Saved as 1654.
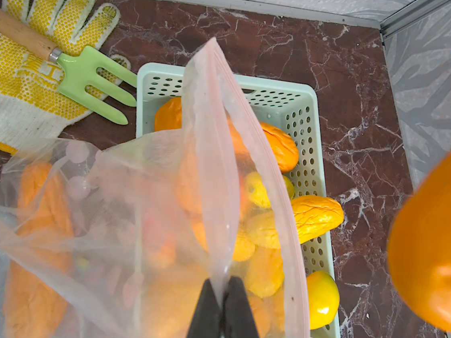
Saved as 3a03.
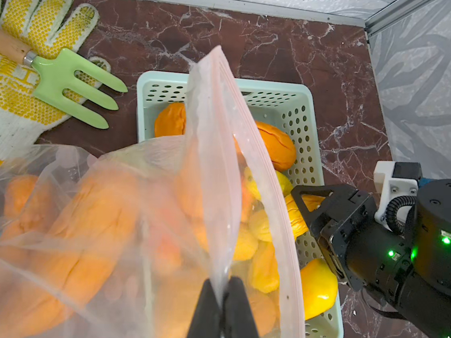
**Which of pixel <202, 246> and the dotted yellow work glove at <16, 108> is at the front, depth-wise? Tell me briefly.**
Pixel <202, 246>.

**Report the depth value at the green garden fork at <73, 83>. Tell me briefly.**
About 328 mm from the camera.

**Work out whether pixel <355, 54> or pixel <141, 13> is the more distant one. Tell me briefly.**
Farther: pixel <355, 54>

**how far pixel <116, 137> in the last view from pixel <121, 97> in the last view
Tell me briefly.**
About 53 mm.

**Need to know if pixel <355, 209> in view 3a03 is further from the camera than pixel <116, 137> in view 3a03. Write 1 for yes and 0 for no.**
0

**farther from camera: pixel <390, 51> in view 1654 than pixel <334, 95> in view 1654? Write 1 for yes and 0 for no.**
1

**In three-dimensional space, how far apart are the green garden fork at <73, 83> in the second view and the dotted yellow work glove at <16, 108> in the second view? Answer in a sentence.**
They're about 67 mm apart.

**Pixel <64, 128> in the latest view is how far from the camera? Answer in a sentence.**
Pixel <64, 128> in the latest view sits about 329 mm away.

